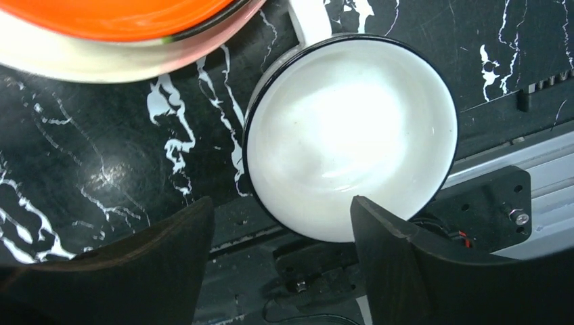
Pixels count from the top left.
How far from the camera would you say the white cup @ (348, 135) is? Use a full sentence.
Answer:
The picture puts the white cup @ (348, 135) at a depth of 0.189m.
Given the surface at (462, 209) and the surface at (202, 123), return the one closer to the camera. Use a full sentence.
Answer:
The surface at (462, 209) and the surface at (202, 123) differ in depth, and the closer of them is the surface at (202, 123).
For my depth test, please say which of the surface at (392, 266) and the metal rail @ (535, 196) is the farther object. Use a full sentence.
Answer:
Comparing how far the surface at (392, 266) and the metal rail @ (535, 196) are from the camera, the farther is the metal rail @ (535, 196).
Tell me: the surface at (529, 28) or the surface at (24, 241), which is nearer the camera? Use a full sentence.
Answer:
Looking at the surface at (529, 28) and the surface at (24, 241), the camera sits closer to the surface at (529, 28).
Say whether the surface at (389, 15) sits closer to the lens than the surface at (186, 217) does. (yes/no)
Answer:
no
